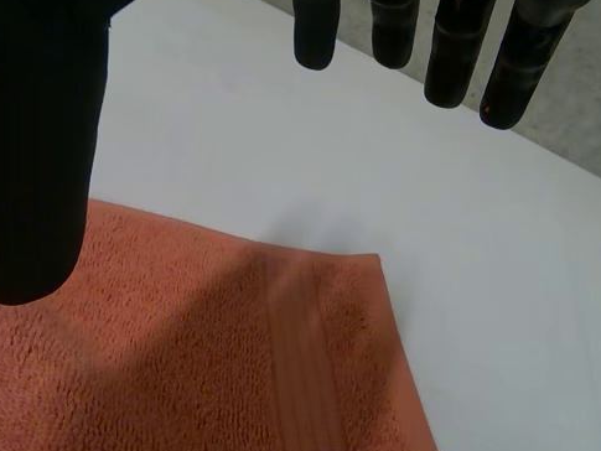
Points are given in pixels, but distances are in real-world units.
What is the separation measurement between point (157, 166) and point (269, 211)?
7.3 cm

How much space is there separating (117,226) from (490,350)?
0.697 feet

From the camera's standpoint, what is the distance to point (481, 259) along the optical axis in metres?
0.351

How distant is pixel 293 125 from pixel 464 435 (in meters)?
0.280

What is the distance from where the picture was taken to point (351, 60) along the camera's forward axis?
0.652 m

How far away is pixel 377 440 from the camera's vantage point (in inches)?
7.87

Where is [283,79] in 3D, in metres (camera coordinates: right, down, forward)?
(-0.018, -0.148, 0.500)

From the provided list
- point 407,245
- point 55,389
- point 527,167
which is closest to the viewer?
point 55,389

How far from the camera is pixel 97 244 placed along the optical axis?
217mm

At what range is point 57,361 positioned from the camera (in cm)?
16.9

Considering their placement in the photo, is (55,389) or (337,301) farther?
(337,301)

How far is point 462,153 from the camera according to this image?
1.712 ft

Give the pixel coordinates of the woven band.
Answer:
(301, 367)

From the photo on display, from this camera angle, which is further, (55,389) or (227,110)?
(227,110)

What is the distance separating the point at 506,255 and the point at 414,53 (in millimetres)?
410

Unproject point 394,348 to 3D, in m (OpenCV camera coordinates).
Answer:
(0.048, 0.063, 0.246)

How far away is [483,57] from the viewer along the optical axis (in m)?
0.657

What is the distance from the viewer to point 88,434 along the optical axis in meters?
0.155
